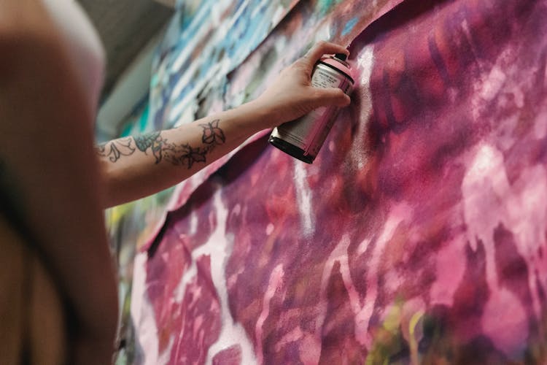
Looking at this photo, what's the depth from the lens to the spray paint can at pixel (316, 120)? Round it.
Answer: The depth of the spray paint can at pixel (316, 120) is 1.3m.
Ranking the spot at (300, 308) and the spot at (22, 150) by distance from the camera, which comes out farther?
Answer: Between the spot at (300, 308) and the spot at (22, 150), the object deeper in the scene is the spot at (300, 308).
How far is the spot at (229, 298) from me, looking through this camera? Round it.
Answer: The camera sees the spot at (229, 298) at a depth of 1.5m.
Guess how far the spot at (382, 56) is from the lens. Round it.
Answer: Measured from the camera, the spot at (382, 56) is 1.3m away.
